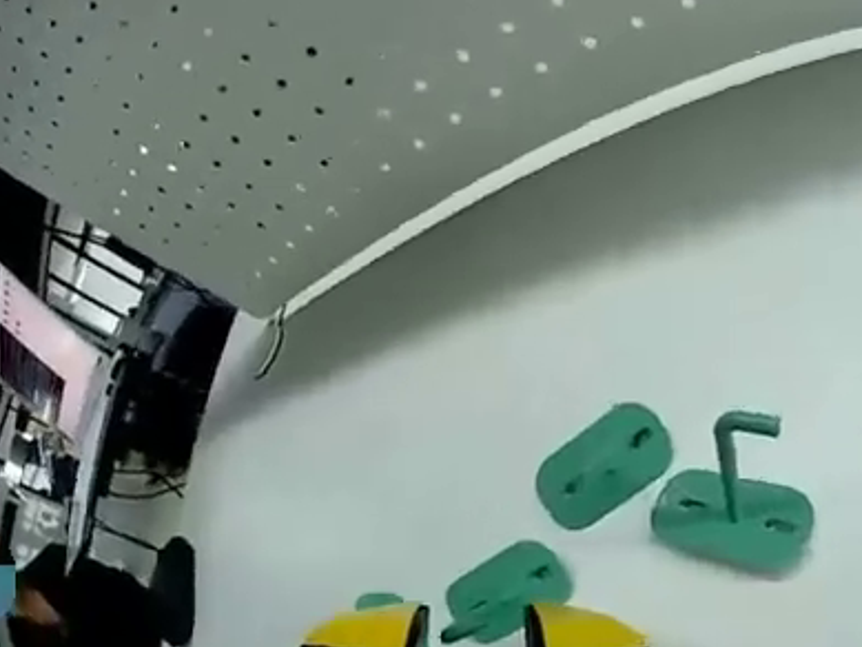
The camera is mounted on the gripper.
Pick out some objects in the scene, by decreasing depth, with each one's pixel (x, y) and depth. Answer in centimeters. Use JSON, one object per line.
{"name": "green plastic plate", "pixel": [488, 603], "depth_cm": 13.9}
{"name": "green plastic plate", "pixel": [626, 448], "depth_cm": 13.5}
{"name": "green plastic plate", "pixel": [772, 530], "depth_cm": 9.7}
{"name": "green hook", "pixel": [758, 424], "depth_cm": 7.7}

